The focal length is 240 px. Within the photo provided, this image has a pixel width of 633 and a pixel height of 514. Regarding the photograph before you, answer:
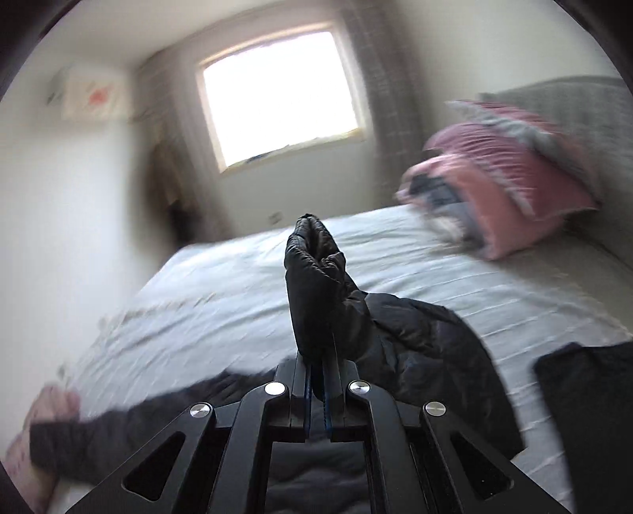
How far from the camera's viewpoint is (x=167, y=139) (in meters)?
1.697

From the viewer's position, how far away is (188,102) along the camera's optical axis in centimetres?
166.2

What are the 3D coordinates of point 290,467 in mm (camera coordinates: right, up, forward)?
(-35, -238, 236)

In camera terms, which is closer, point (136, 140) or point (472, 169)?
point (472, 169)

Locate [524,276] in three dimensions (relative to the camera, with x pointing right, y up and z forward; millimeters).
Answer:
(549, 0, 485)

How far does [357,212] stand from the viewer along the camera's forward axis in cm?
220.4

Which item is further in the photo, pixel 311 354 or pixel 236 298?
pixel 236 298

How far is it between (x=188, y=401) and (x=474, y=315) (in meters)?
0.611

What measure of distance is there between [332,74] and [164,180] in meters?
1.795

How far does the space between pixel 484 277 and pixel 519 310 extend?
158 millimetres

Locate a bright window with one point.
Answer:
[281, 95]

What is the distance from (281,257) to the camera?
965mm

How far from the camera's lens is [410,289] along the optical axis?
58.7 cm

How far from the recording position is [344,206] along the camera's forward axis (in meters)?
2.182

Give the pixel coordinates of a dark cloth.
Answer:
(586, 399)

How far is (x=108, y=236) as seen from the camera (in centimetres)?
132.0

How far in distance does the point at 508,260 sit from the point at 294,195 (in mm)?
1897

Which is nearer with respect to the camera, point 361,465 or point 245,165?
point 361,465

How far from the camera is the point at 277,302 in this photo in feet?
2.206
